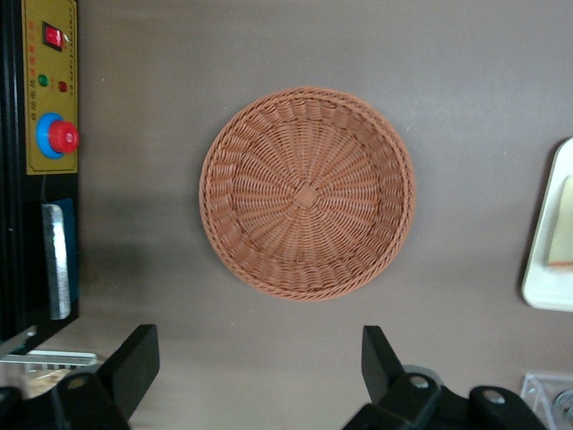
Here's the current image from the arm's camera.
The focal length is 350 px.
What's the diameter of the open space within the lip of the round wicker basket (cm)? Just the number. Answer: 27.6
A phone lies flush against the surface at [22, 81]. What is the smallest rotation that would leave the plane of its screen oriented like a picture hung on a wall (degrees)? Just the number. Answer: 2
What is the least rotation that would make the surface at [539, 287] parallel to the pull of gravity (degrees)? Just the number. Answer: 89
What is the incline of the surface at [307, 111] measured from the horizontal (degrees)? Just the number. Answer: 53
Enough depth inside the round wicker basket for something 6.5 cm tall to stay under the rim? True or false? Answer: False
